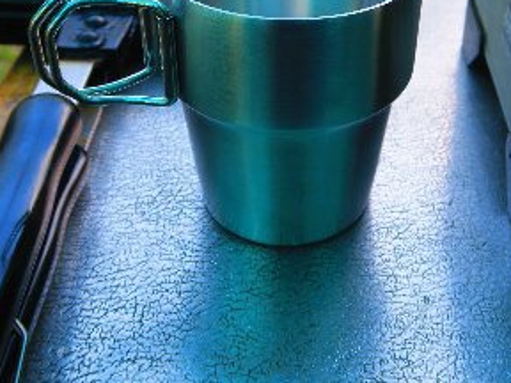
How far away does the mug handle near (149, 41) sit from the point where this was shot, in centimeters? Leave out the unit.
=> 35.1
